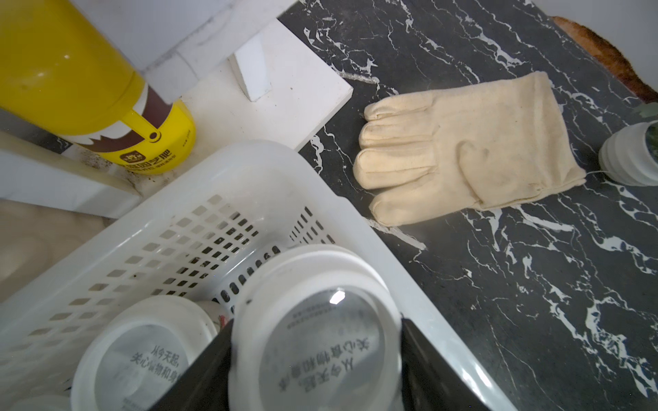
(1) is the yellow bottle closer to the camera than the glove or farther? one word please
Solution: Closer.
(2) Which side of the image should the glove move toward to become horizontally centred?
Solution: Left.
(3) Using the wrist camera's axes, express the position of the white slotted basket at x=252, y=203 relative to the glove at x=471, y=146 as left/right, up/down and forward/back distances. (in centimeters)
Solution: Left 20.7 cm, down 5.6 cm, back 9.2 cm.
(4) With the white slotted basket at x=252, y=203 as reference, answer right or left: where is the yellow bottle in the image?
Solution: Left.
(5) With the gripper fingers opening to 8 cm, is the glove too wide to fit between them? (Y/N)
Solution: Y.
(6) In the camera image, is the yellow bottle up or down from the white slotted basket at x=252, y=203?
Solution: Up.
